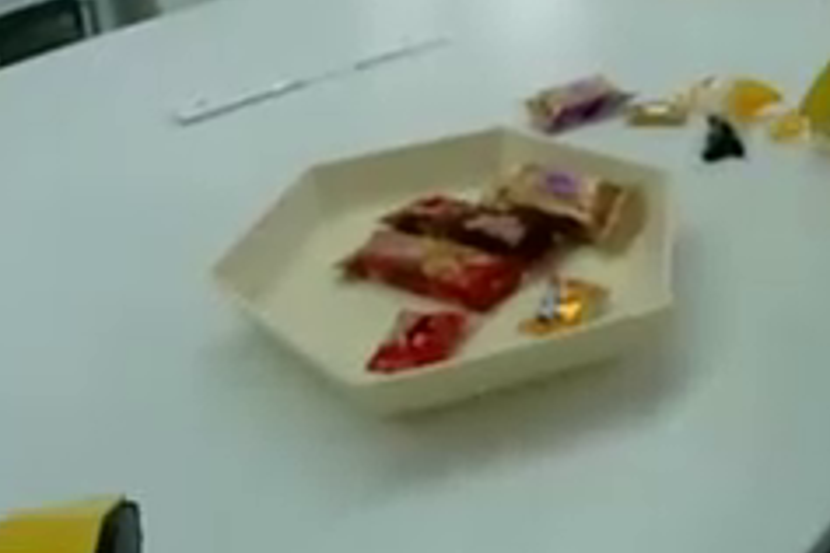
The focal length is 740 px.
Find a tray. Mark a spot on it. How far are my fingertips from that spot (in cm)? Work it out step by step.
Where the fingertips would meet: at (477, 474), depth: about 12.4 cm
Tray: at (278, 267), depth: about 35.2 cm
Forward = object depth - fingertip depth = 35.2 - 12.4 = 22.8 cm
Right of the fingertips: about -10.2 cm
Down from the fingertips: about -1.2 cm
Total distance = sqrt(forward^2 + right^2 + down^2) = sqrt(22.8^2 + (-10.2)^2 + (-1.2)^2) = 25.0 cm
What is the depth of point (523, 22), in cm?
79.1
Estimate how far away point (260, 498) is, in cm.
23.5
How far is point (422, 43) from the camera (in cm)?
74.3
